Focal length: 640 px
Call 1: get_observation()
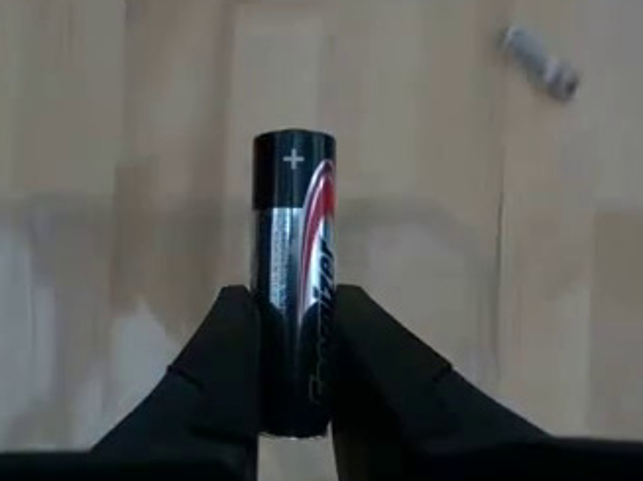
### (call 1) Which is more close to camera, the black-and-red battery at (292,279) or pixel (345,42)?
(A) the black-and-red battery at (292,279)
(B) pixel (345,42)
(A)

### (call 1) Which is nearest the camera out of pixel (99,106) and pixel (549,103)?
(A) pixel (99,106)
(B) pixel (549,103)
(A)

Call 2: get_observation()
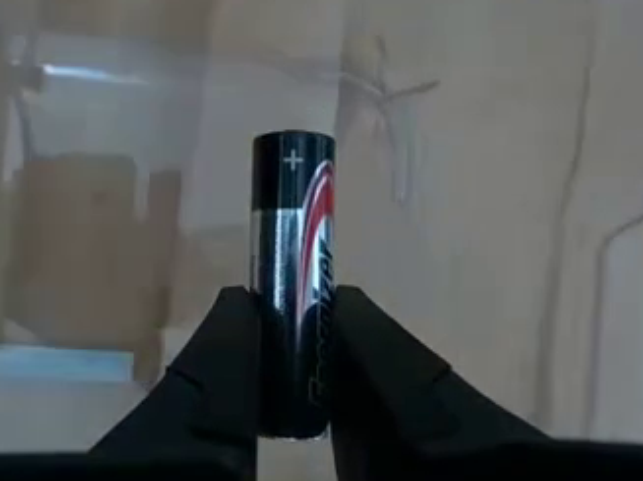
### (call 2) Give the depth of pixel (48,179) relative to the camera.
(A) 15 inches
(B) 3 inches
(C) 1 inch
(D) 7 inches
(D)

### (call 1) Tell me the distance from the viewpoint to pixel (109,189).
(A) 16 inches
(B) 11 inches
(B)

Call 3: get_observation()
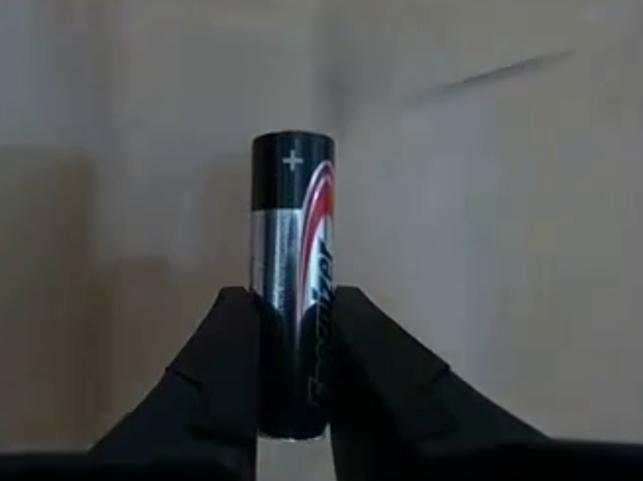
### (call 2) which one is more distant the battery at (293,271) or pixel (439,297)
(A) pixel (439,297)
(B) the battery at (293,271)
(A)

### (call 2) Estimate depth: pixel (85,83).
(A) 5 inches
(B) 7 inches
(B)

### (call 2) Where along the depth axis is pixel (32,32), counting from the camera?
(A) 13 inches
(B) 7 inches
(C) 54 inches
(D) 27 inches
(B)

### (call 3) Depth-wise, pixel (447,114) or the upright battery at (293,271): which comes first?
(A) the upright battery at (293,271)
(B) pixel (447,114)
(A)

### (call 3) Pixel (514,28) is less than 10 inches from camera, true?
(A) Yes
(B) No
(A)

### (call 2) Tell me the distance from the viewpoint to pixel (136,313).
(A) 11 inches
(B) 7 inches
(B)

